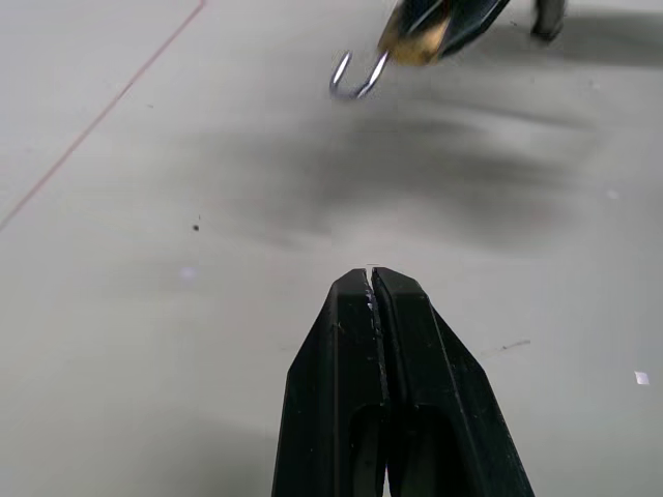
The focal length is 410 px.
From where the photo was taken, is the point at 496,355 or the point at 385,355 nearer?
the point at 385,355

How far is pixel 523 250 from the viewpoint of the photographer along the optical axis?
0.179 m

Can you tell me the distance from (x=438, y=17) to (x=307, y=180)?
9.4 cm

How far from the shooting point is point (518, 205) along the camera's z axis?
0.635 ft

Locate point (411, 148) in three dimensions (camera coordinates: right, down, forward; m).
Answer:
(0.043, -0.054, 0.215)

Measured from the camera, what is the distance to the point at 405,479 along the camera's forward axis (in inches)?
2.52

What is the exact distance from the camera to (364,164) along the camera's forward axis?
208 millimetres

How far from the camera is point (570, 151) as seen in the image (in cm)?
21.6

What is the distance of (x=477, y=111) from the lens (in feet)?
0.762

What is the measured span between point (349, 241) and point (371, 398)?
0.409 feet

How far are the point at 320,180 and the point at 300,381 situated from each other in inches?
5.80

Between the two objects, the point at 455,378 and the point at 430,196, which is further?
the point at 430,196

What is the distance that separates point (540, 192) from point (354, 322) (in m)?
0.166

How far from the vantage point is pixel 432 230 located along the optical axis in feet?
0.607

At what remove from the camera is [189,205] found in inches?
7.69

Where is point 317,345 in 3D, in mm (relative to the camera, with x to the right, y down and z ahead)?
(-2, 16, 71)

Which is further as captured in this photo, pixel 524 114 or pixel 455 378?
pixel 524 114
